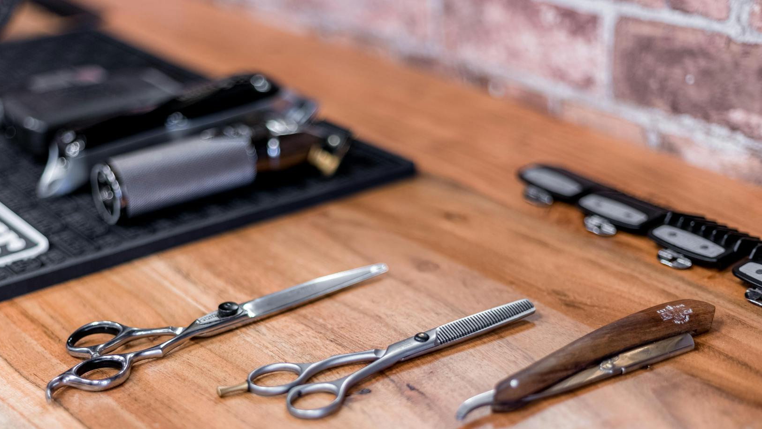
**What's the ribbed metal cylinder's width? Measure in m. Round it. Leave out the unit.**
0.03

**Check the length of the ribbed metal cylinder. Measure in m. Round it. Leave out the unit.**
0.09

**If I'm looking through this camera, how far away is the ribbed metal cylinder? Measure in m. Round it. Leave out the unit.**
0.77

